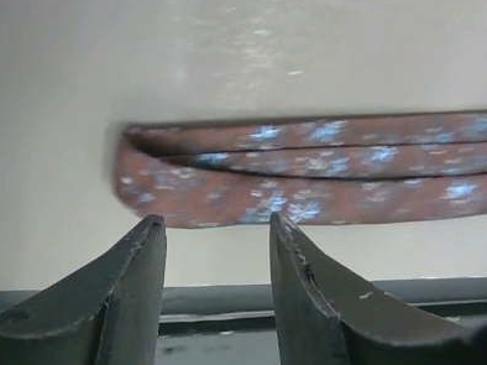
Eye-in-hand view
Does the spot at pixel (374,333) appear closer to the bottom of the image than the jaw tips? yes
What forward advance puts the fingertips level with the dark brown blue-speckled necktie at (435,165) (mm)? 125
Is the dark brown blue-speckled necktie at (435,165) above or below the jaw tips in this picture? above
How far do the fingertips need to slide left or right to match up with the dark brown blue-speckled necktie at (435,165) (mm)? right 146
